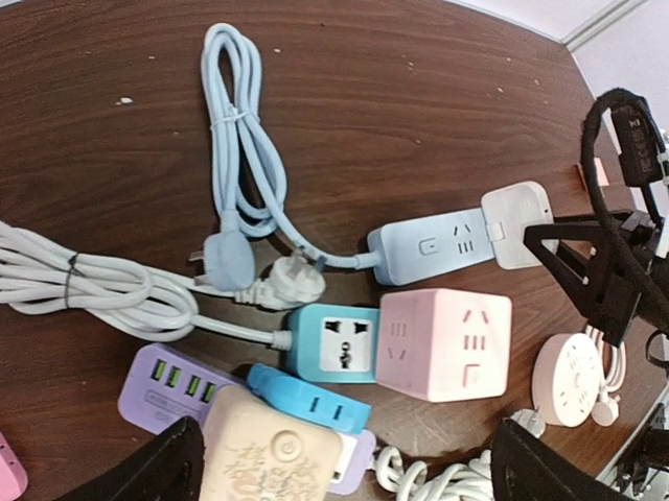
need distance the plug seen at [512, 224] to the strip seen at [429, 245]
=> About 70 millimeters
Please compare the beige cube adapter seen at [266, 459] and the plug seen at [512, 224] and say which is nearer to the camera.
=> The beige cube adapter
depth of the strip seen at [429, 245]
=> About 257 millimeters
